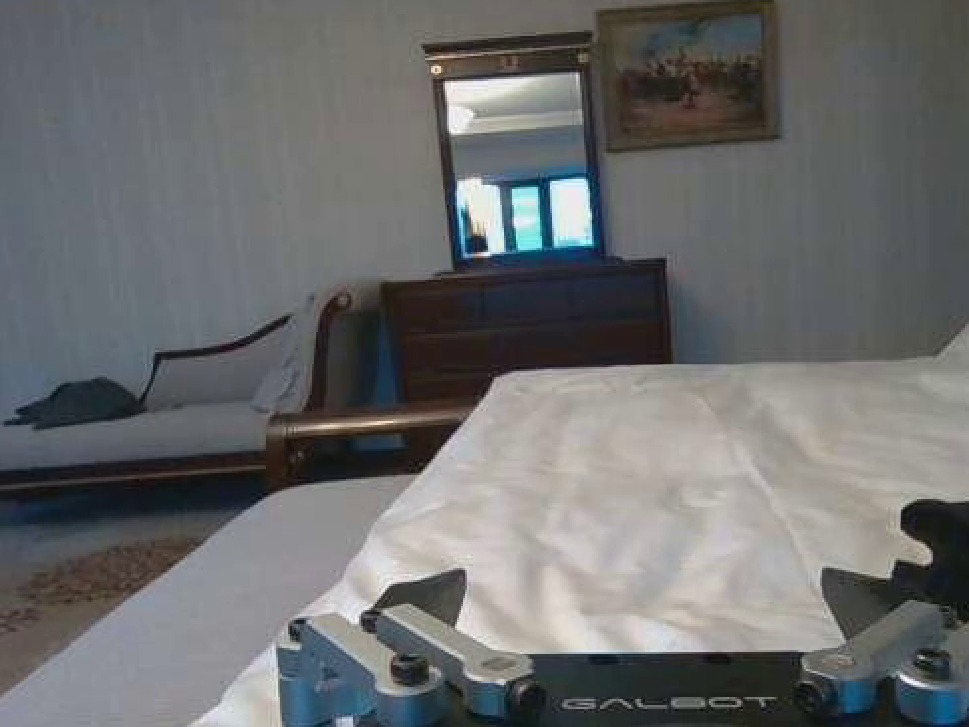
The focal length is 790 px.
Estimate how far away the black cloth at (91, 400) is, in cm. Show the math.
Actual size ≈ 49.8 cm
Edge pixels: (17, 410), (131, 395)
Size in the image = √((131 − 17)² + (410 − 395)²) = 115 px
Distance = focal length × actual size ÷ size in the image = 790 × 49.8 ÷ 115 = 342.1 cm
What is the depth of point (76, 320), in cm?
360.6
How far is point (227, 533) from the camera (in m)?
1.401
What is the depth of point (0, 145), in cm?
347.9
